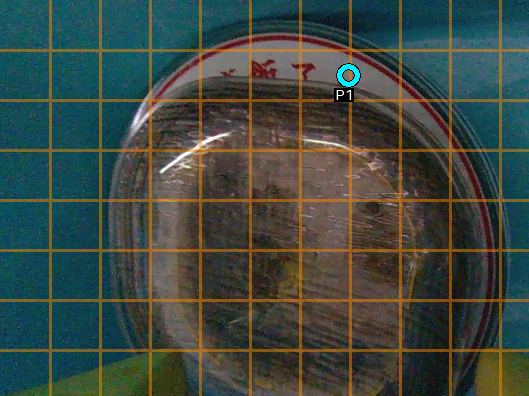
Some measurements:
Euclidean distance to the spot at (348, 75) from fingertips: 93 mm
